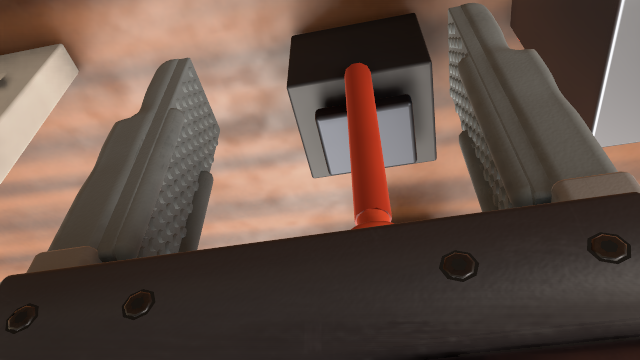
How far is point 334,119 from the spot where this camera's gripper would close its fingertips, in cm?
15.0

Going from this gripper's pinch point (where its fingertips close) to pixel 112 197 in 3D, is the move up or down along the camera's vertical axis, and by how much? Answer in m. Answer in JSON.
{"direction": "down", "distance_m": 0.036}

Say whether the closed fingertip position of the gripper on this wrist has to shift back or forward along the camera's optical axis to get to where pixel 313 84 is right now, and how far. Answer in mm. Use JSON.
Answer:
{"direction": "forward", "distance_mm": 152}

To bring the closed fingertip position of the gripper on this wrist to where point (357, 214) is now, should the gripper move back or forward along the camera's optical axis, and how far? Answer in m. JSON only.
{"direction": "forward", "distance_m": 0.057}

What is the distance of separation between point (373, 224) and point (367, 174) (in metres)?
0.04

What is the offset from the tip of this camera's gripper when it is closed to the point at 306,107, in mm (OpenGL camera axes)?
(-10, 14, -164)

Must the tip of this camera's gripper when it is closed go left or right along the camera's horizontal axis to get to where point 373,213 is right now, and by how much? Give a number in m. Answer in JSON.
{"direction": "right", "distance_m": 0.021}

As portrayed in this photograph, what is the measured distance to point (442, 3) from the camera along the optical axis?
33.9 centimetres

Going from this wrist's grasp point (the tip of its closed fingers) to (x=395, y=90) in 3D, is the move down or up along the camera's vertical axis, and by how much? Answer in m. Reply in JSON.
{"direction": "up", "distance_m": 0.023}

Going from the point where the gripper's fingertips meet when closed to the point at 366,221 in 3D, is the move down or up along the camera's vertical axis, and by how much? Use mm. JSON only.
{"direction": "down", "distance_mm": 50}

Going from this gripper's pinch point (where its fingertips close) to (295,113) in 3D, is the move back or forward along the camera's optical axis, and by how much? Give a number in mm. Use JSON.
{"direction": "forward", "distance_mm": 167}

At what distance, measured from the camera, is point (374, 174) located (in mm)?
219

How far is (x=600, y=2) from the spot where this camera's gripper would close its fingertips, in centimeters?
14.2

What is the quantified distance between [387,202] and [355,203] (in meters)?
0.01

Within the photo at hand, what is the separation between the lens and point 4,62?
1.156 feet

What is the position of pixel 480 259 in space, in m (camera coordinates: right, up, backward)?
(0.020, -0.010, -0.062)

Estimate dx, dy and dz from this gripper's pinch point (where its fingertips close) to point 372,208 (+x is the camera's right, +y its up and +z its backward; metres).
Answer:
(0.021, -0.044, -0.054)

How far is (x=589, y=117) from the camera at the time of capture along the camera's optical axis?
0.24m

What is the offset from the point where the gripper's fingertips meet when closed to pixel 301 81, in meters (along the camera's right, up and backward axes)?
(-0.013, 0.029, -0.154)

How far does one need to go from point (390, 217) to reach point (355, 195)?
0.73 inches
